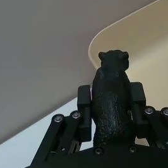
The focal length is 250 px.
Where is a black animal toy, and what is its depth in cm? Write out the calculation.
Position in the image: (112, 74)
Edge pixels: (92, 98), (130, 96)
Apparent size = √((130 − 92)² + (98 − 96)²) = 38 px
Physical size ≈ 2.5 cm
Distance from the camera = focal length × physical size ÷ apparent size = 250 × 2.5 ÷ 38 = 16.4 cm
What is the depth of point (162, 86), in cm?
34.1
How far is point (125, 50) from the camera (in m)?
0.355
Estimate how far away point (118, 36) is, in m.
0.338
